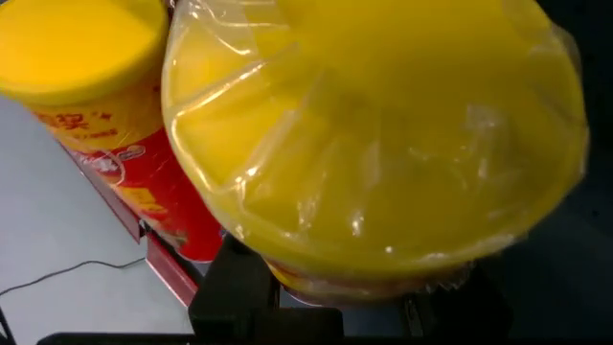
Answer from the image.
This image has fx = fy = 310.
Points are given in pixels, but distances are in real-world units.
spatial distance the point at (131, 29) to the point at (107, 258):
133 centimeters
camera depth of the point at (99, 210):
127 centimeters
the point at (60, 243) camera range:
121 centimeters
